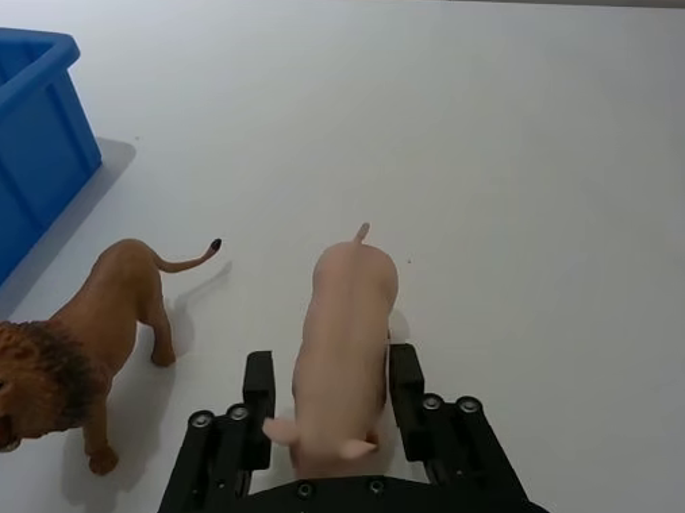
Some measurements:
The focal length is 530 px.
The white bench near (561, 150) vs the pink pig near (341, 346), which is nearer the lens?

the pink pig

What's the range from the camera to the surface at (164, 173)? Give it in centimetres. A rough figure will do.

29 cm

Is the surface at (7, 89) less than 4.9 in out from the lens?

no

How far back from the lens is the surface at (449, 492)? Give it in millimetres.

112 mm

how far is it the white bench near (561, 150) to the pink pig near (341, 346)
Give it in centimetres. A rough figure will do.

20 cm

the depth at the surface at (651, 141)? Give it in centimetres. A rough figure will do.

29 cm

